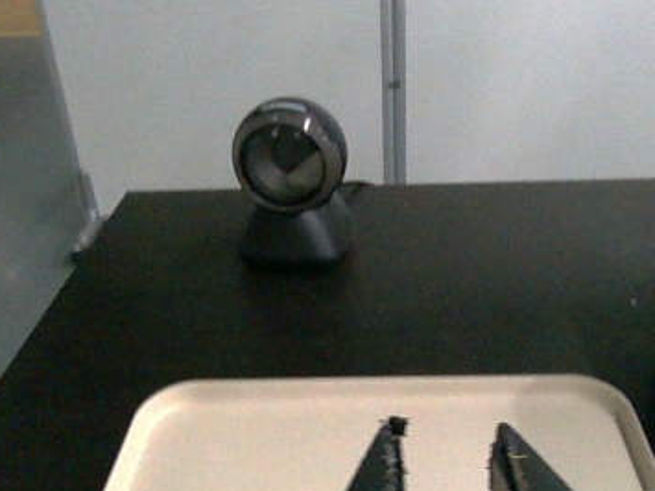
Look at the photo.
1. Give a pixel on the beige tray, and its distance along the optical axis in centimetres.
(213,451), 44.1 centimetres
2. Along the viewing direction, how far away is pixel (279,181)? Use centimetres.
About 60.0 centimetres from the camera.
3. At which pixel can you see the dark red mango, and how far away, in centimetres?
No dark red mango in view, so I can't say.
